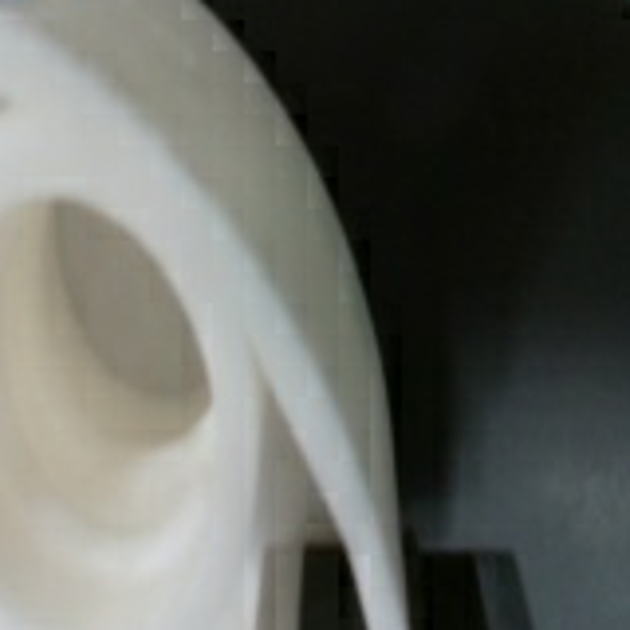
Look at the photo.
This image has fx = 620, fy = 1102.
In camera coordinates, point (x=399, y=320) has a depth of 9 cm.
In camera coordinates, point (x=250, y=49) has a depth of 8 cm.
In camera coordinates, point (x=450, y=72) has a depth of 8 cm.
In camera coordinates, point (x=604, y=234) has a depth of 8 cm.
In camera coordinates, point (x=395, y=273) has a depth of 9 cm.
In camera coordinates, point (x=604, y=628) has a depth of 10 cm.
